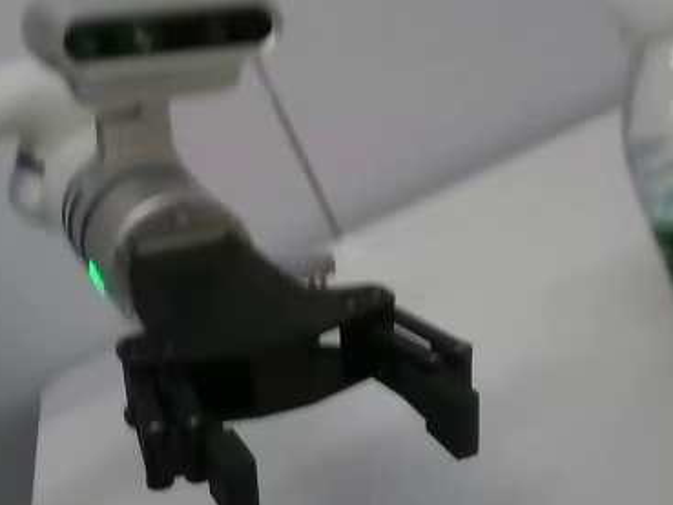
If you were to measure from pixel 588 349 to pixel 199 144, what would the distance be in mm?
374

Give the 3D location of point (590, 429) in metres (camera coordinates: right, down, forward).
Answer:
(0.112, 0.078, 0.495)

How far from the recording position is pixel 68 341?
835 mm

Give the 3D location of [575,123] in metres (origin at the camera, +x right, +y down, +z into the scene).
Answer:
(0.194, -0.105, 0.900)

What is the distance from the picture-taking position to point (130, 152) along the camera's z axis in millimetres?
428

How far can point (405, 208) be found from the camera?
2.903 ft

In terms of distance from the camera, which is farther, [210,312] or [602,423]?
[602,423]

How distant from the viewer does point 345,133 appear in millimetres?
853

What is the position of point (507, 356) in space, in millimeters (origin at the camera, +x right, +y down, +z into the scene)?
(90, 55, 584)

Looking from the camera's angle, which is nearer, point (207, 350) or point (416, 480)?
point (207, 350)

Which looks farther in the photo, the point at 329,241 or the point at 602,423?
the point at 329,241

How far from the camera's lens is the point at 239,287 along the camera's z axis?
36.9cm

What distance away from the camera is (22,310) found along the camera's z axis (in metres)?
0.82

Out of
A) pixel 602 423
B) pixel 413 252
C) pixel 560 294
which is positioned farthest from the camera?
pixel 413 252

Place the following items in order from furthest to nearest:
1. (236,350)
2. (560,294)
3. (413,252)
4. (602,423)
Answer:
(413,252) > (560,294) > (602,423) > (236,350)

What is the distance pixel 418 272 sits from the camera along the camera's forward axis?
0.74 meters

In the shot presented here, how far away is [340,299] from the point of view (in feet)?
1.18

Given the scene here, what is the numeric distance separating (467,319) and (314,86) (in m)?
0.27

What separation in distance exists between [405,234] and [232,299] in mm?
463

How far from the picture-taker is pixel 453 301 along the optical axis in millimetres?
674

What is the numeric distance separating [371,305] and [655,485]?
0.527 feet

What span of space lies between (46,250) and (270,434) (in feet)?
0.95

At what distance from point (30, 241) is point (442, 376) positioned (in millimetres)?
534
